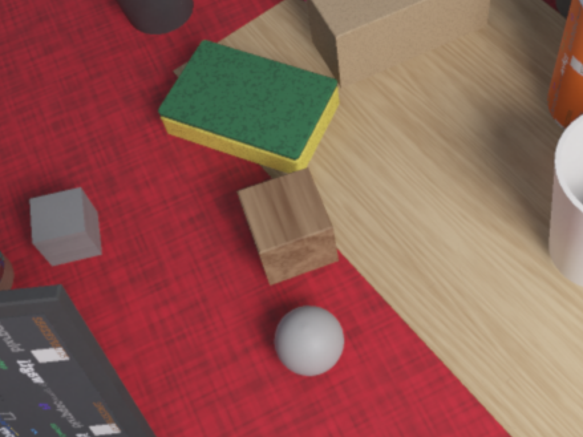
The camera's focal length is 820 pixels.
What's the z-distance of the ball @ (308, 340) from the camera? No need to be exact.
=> 0.48 m.
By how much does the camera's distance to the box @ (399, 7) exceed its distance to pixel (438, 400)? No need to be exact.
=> 0.08 m.
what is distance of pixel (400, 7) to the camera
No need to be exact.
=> 0.58 m.
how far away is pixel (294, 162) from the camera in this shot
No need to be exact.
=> 0.57 m.
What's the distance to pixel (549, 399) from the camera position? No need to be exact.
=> 0.49 m.
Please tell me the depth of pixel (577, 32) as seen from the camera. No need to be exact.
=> 0.50 m.
